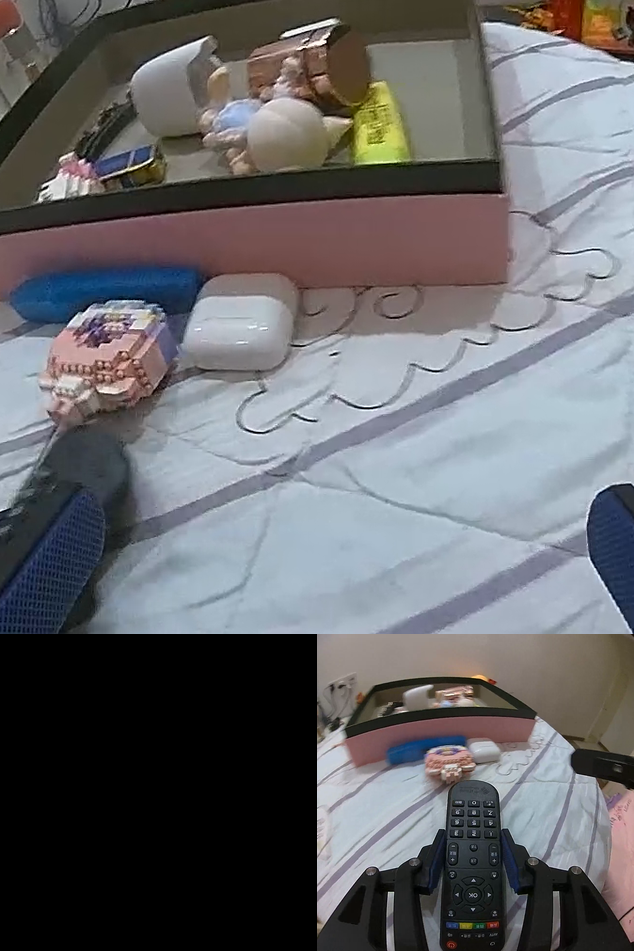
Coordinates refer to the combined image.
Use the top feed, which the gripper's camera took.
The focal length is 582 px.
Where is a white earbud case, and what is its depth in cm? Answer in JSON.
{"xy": [235, 328], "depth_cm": 21.6}
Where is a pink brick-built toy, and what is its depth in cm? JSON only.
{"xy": [113, 361], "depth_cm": 20.5}
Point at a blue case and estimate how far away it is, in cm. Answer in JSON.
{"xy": [108, 287], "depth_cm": 24.0}
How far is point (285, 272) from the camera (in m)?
0.236
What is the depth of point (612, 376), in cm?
18.9
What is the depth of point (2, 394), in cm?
23.9
